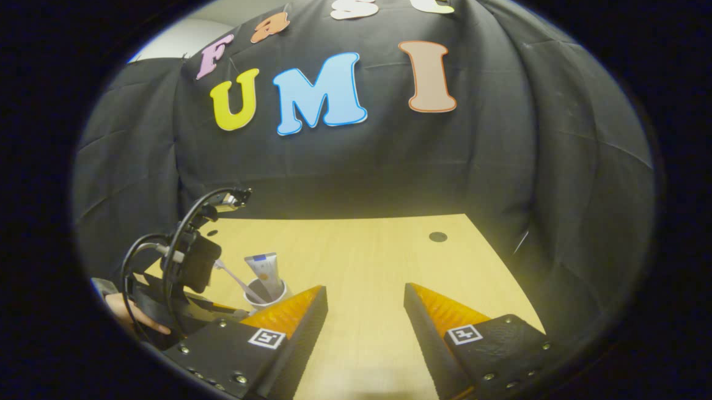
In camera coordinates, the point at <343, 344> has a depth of 0.25 m.
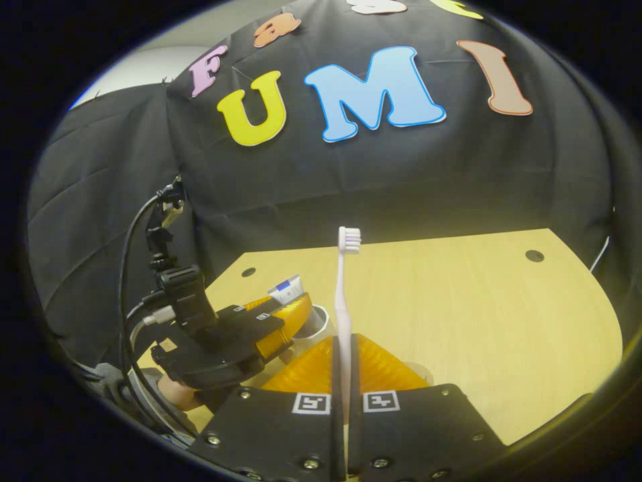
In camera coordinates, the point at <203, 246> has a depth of 1.09 m.
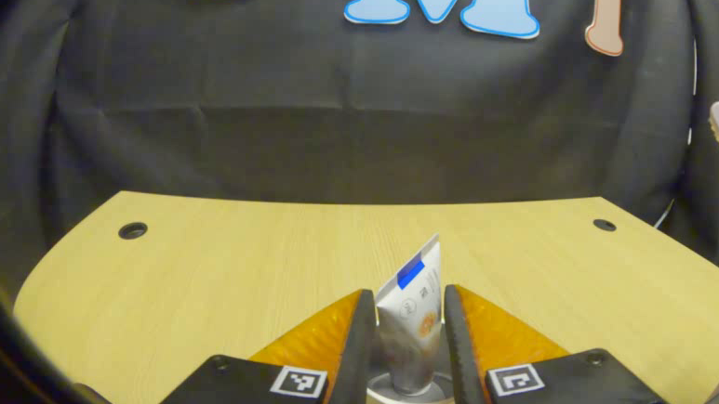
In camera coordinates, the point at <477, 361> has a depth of 0.07 m.
